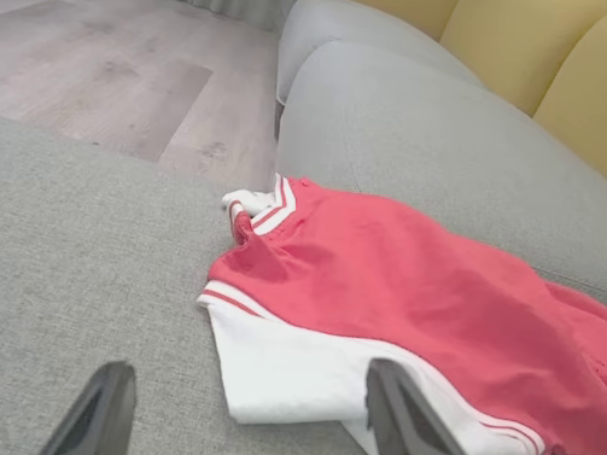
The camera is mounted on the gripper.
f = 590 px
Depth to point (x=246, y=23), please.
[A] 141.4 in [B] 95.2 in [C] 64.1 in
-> A
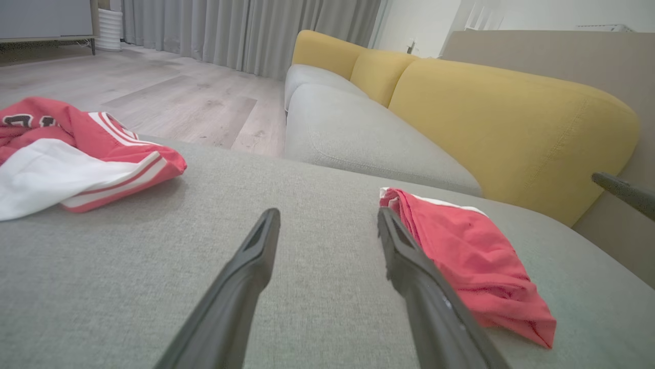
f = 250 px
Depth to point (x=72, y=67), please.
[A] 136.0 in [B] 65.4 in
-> B
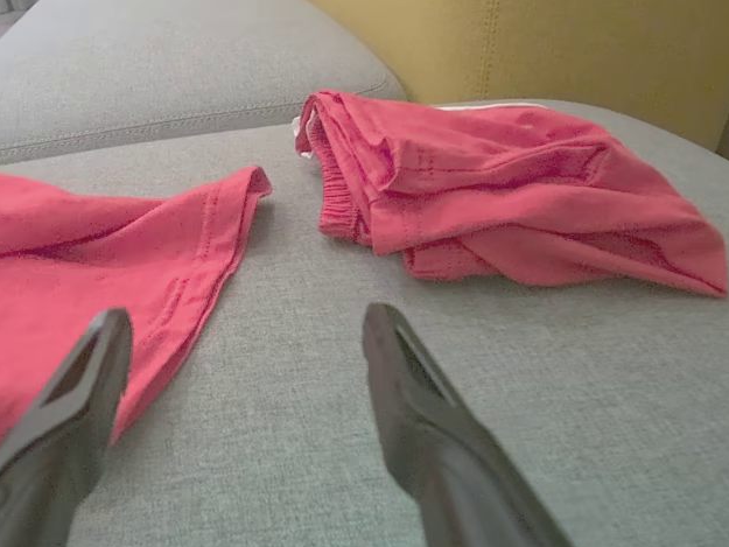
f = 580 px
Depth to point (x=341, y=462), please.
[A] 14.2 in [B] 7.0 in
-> B
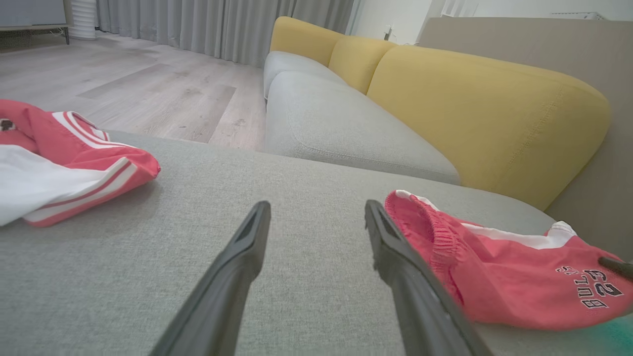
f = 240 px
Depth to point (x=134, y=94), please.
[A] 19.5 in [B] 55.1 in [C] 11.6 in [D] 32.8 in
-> B
